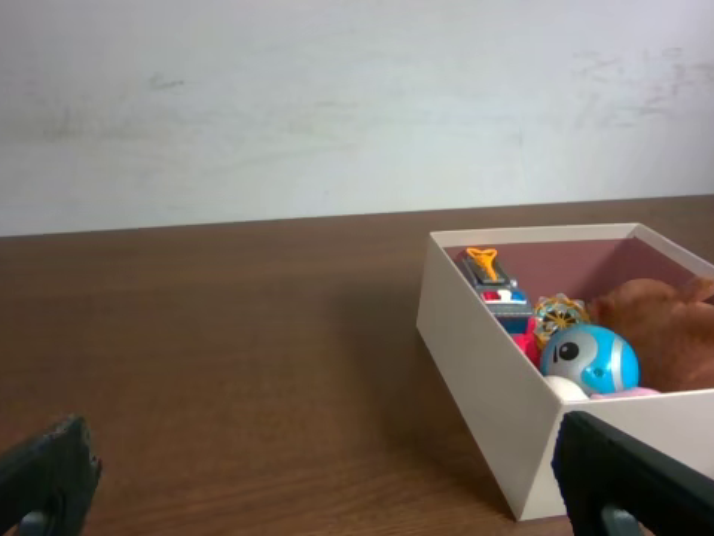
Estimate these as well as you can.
Q1. For alignment with the round blue-and-white toy, what lateral step should the arm take in centimeters?
A1. 15.9cm to the right

Q2. Is the gap between the fingertips and the brown plush smaller than 23cm? Reply YES or NO.
A2. NO

Q3. The round blue-and-white toy: still ahead of the fingertips after they advance 37cm in the direction they face? Reply YES or NO.
A3. NO

